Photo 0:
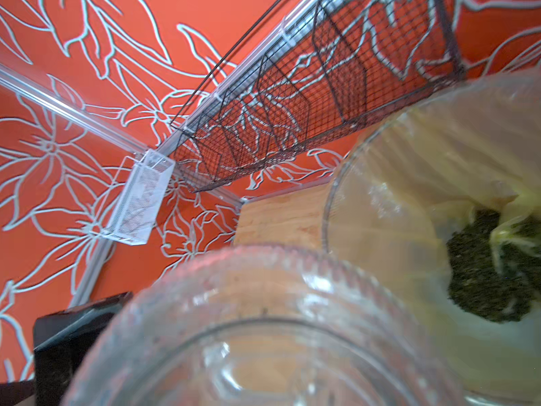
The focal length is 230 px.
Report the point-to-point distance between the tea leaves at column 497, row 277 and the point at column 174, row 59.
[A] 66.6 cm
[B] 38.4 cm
[A]
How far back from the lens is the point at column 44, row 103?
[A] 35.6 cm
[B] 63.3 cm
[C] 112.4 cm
[B]
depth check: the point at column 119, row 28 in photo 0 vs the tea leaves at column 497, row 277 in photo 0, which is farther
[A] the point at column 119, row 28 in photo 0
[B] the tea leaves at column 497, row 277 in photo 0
[A]
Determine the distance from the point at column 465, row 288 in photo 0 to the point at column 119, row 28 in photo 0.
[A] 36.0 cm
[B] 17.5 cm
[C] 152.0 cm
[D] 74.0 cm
[D]
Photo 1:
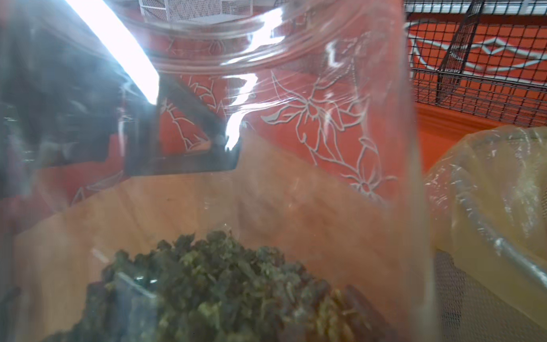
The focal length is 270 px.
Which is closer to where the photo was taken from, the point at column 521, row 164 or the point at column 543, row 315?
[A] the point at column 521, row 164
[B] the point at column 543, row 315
[B]
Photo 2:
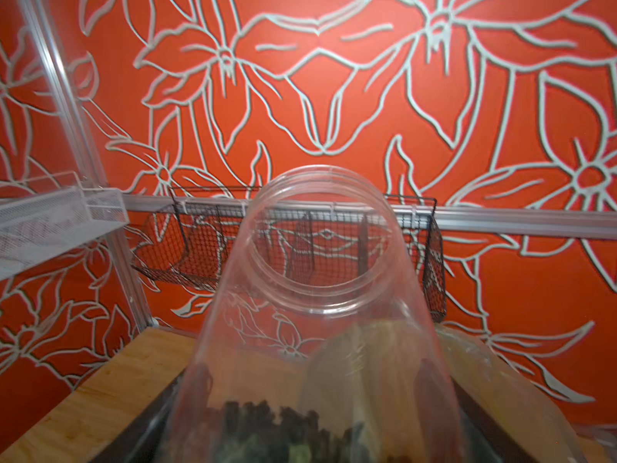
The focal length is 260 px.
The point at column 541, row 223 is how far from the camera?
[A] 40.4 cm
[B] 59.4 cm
[A]
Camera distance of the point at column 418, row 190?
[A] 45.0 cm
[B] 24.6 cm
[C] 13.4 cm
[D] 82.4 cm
[A]
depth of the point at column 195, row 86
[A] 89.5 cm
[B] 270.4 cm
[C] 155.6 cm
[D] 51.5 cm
[D]
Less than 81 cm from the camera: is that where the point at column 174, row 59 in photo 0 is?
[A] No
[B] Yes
[B]
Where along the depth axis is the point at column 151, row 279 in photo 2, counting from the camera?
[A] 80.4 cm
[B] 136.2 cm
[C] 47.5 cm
[A]
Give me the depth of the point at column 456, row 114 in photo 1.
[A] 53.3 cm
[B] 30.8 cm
[A]
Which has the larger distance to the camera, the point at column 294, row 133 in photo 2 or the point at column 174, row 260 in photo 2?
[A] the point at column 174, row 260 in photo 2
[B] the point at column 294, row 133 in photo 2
[A]
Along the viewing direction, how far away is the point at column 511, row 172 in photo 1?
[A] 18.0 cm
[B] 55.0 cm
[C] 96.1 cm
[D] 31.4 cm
[D]
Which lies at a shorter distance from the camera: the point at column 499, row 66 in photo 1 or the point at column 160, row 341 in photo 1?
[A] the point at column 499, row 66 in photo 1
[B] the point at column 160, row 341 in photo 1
[B]
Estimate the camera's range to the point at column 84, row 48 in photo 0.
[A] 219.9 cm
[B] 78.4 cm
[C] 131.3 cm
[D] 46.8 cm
[D]
